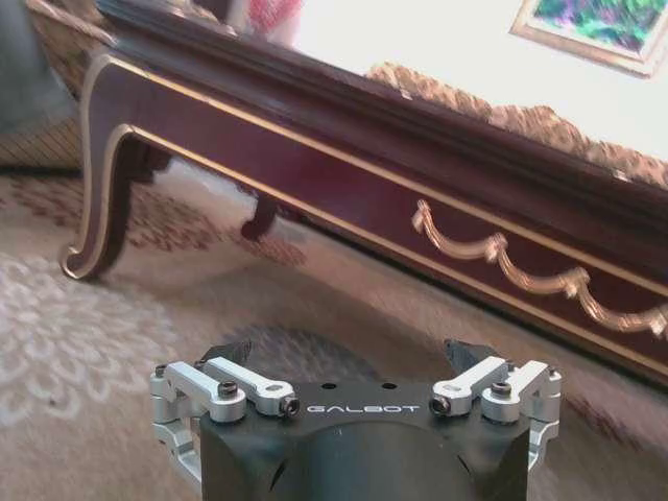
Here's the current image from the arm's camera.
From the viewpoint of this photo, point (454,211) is 51.3 cm away.
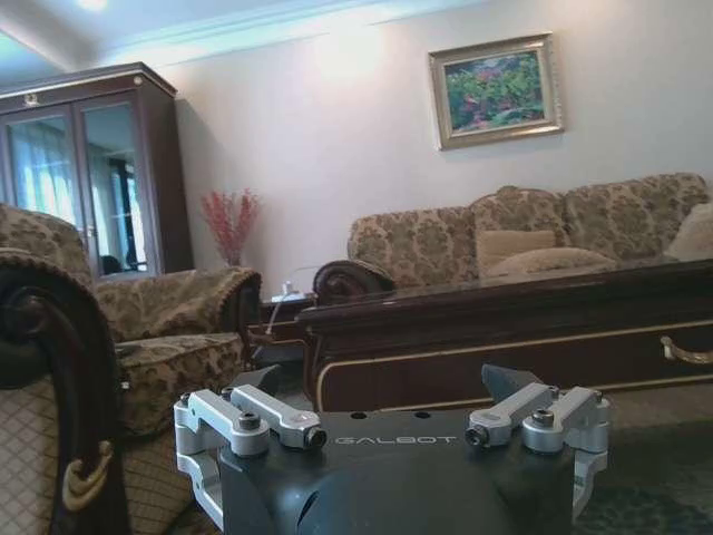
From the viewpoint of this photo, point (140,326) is 147.1 cm away.
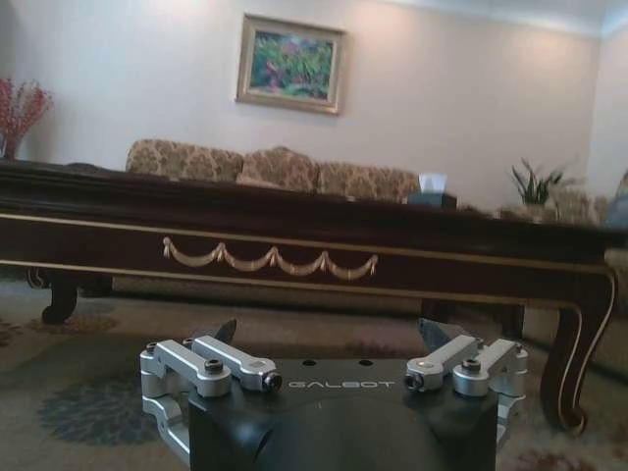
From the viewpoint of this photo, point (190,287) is 192.6 cm away.
